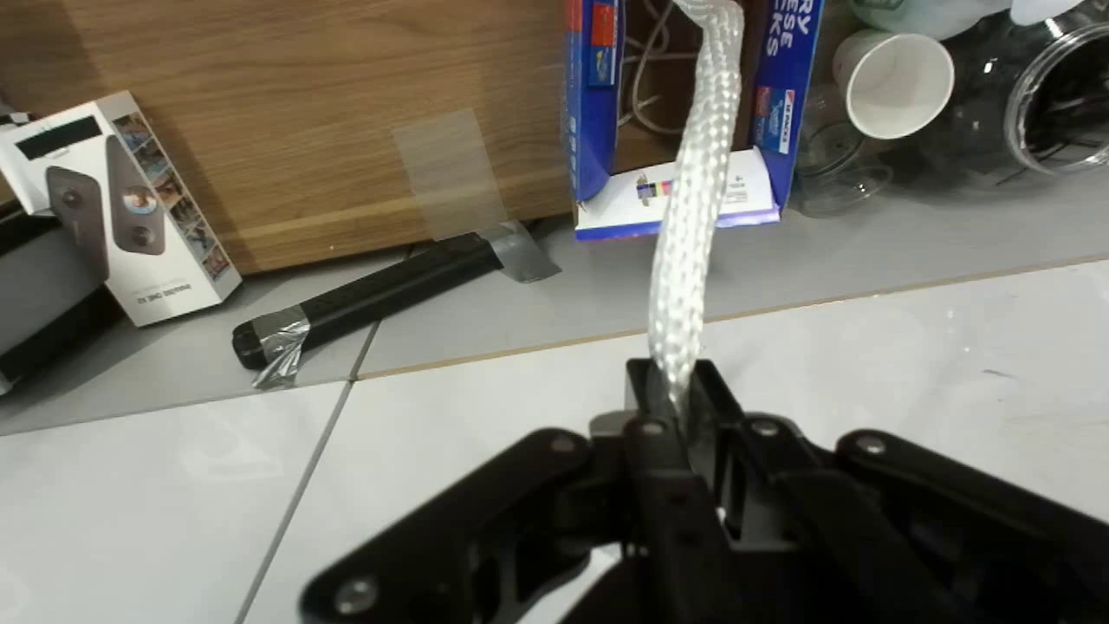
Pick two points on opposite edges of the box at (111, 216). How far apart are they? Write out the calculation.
True size: about 12.3 cm
Edges: (74, 239), (179, 176)
Apparent size = sqrt((179 - 74)^2 + (239 - 176)^2) = 122 px
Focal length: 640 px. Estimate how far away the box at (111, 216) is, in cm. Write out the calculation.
Depth = focal length * true size / apparent size = 640 * 12.3 / 122 = 64.5 cm
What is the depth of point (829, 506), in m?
0.10
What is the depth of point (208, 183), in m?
0.71
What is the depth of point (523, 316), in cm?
60.7
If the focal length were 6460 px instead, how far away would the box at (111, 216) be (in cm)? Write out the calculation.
Depth = focal length * true size / apparent size = 6460 * 12.3 / 122 = 651.3 cm
